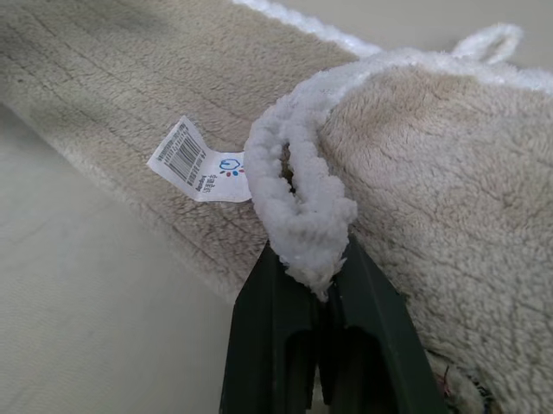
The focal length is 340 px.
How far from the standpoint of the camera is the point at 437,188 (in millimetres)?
87

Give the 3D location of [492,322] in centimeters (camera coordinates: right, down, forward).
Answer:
(4.5, 2.4, 7.0)

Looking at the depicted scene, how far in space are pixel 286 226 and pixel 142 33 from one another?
0.13 m

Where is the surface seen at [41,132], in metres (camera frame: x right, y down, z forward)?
(-0.090, -0.028, 0.131)

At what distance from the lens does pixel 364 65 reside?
4.22 inches

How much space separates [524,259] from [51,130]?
6.08 inches

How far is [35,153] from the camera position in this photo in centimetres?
13.3

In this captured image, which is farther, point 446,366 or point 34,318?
point 34,318

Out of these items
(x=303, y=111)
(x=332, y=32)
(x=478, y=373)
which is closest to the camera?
(x=478, y=373)

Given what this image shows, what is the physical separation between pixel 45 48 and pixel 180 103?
0.07 m

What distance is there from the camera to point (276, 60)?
130mm

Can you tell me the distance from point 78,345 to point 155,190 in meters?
0.06

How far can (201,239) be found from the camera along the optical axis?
0.323 ft

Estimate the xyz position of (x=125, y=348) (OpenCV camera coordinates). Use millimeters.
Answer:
(-45, 44, 105)

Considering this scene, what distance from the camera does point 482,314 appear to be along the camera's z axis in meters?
0.07

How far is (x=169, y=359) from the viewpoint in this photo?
10.0 centimetres

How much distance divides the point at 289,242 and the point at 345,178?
35 millimetres

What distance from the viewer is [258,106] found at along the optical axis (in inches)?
4.69

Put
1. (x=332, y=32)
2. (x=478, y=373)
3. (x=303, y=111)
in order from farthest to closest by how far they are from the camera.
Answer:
(x=332, y=32), (x=303, y=111), (x=478, y=373)

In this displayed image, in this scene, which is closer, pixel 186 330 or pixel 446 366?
pixel 446 366

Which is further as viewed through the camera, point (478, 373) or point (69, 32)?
point (69, 32)

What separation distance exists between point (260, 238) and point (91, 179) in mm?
71

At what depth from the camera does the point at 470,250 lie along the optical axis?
7.9cm
